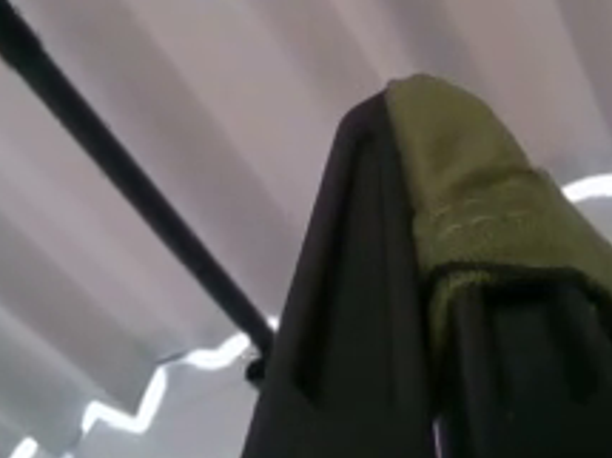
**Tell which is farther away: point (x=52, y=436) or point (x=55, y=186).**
point (x=52, y=436)

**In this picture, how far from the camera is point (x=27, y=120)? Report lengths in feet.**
4.5

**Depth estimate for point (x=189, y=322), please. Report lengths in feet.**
5.7

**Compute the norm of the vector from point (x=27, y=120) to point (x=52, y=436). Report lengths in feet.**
2.4

